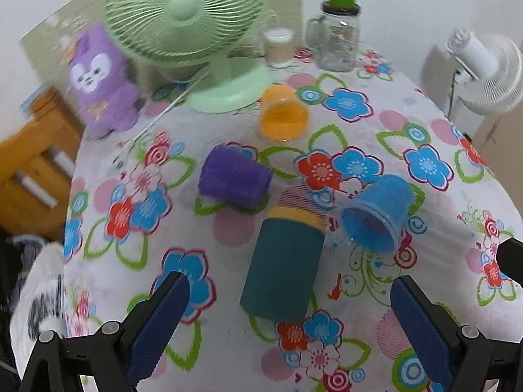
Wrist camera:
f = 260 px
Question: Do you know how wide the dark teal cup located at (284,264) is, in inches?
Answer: 2.6 inches

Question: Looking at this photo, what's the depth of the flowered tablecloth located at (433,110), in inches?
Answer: 16.2 inches

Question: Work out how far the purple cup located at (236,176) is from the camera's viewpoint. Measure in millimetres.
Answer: 286 millimetres

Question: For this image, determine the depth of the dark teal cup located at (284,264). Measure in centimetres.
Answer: 23.6 centimetres

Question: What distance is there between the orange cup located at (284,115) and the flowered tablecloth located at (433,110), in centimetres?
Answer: 29.1 centimetres

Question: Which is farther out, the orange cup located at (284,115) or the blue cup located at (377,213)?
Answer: the orange cup

